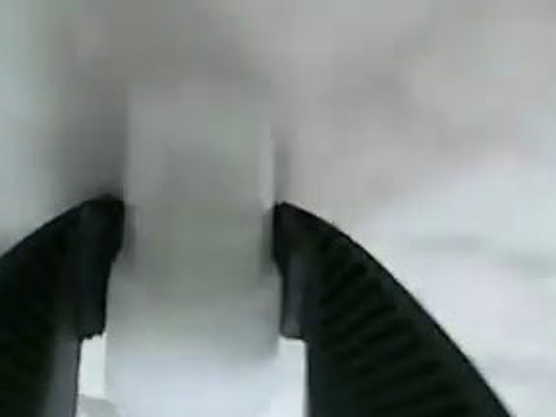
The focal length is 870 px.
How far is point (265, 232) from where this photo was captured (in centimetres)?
12.6

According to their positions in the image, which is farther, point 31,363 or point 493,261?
point 493,261

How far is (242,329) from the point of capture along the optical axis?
0.409ft

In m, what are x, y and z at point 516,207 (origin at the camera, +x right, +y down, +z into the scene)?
(0.040, 0.000, 0.148)

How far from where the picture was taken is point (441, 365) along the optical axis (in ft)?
0.335

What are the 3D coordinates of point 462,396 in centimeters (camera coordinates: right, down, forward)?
(2.0, 2.0, 9.8)

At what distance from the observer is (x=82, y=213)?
12.6 cm

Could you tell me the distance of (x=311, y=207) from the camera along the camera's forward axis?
0.143 metres

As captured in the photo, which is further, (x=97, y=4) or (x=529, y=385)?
(x=529, y=385)

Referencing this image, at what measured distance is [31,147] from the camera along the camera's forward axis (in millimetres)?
130

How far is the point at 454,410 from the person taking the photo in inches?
3.80

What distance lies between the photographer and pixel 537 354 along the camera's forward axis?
0.547ft

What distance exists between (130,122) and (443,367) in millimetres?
57

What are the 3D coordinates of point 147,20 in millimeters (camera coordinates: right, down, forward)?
(-19, -27, 122)

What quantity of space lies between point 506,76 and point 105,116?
62 millimetres

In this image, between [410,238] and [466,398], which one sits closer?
[466,398]

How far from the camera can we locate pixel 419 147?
0.459 feet

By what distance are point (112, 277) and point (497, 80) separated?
65 millimetres

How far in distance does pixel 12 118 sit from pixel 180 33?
0.093 feet

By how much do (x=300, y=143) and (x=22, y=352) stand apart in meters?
0.055

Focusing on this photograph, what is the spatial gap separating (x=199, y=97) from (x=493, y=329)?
0.072 m
